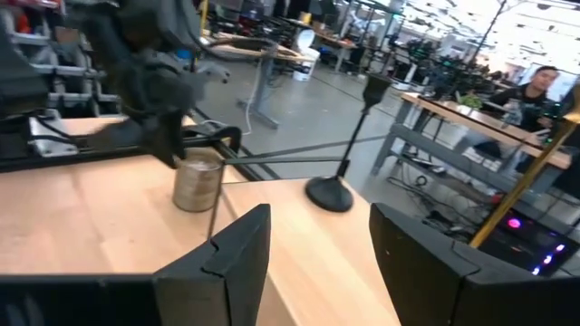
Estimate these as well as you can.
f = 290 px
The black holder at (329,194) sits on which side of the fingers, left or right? right
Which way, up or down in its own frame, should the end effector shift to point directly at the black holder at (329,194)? down
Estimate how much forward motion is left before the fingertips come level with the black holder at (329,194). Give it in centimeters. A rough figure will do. 25
